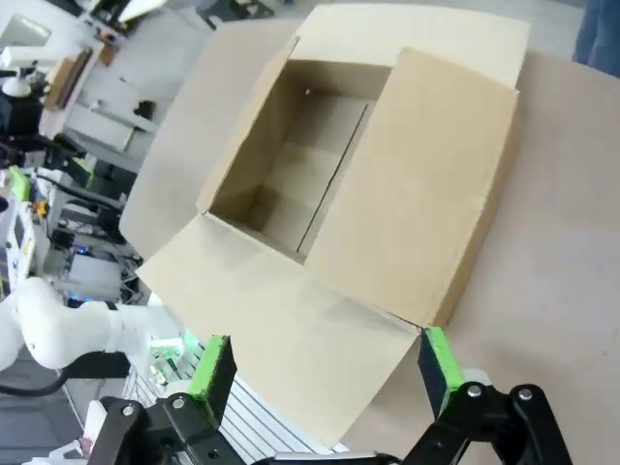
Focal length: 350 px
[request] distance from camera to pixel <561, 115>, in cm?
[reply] About 33.7 cm from the camera.
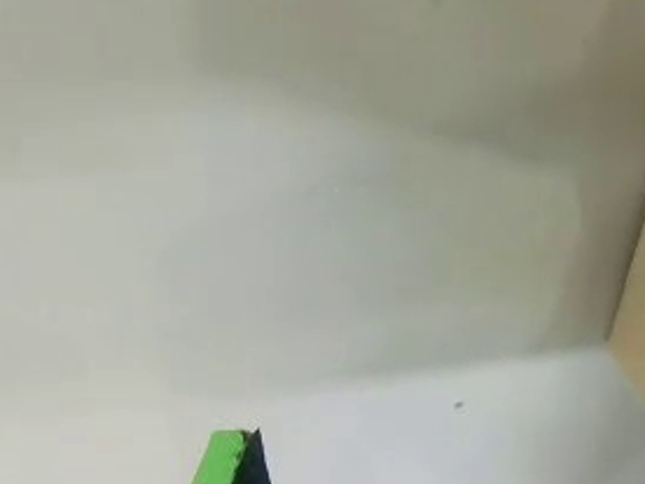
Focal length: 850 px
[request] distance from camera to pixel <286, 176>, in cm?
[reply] About 27.7 cm from the camera.
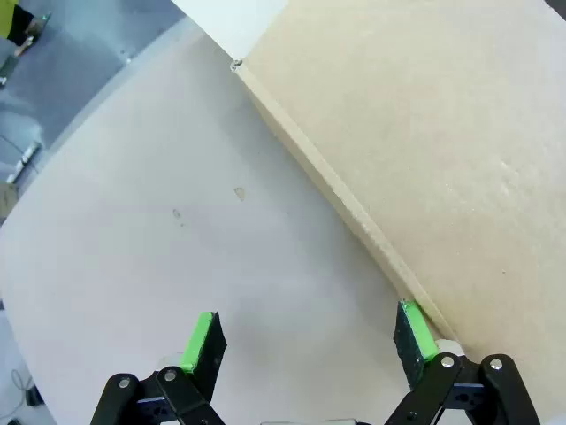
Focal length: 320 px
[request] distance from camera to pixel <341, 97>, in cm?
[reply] About 14.5 cm from the camera.
